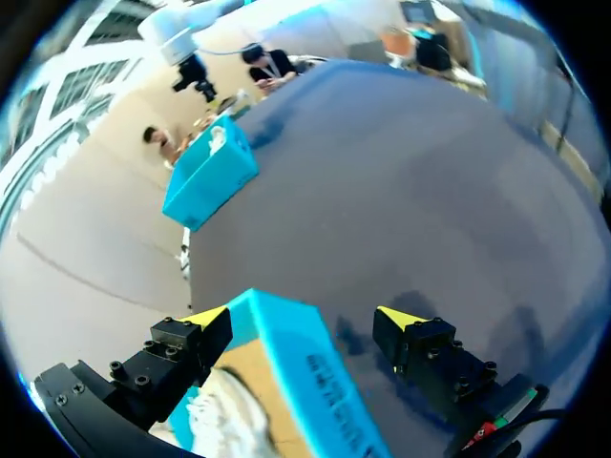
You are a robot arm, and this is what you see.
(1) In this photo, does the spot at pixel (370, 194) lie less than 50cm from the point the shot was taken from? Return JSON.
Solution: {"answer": true}
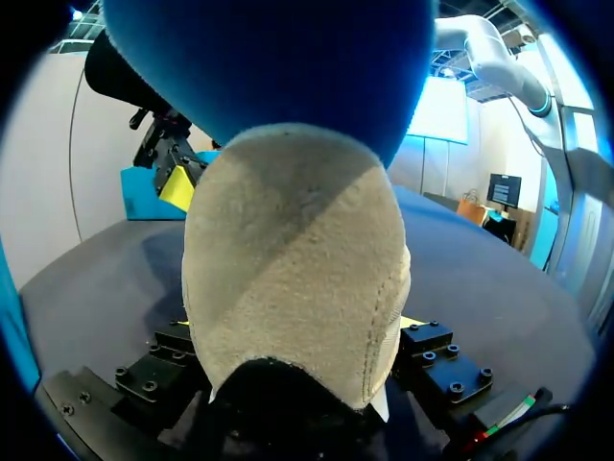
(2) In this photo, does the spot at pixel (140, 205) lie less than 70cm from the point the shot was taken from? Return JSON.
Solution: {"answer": true}
